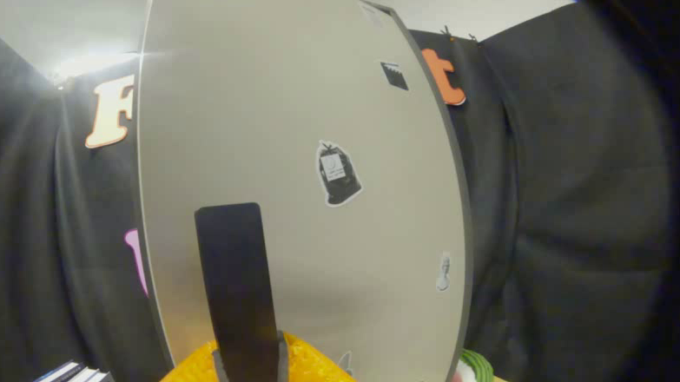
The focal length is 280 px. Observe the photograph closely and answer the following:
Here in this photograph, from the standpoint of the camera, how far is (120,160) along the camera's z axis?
2.217ft

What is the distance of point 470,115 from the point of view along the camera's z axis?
0.81 metres

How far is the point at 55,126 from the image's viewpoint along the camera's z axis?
0.56 meters

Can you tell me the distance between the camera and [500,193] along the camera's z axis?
0.80 m

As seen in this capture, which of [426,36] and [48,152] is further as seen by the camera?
[426,36]

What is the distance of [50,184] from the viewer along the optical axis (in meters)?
0.52

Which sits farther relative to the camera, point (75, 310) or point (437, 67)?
point (437, 67)

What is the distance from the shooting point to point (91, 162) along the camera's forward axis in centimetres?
62.0

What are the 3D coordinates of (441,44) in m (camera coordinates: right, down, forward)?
(0.399, -0.586, 0.835)

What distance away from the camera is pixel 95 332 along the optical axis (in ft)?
1.54

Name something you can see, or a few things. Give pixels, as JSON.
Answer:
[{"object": "long black strip", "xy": [234, 277]}]

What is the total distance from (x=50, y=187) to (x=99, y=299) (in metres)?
0.43

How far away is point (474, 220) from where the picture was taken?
0.78m

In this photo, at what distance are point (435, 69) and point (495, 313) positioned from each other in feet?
3.00

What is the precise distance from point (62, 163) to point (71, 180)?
0.08 m

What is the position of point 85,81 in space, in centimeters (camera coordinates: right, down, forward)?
(-87.9, -52.3, 66.3)

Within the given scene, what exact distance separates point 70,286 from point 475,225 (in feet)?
3.92

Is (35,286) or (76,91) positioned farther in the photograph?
(76,91)
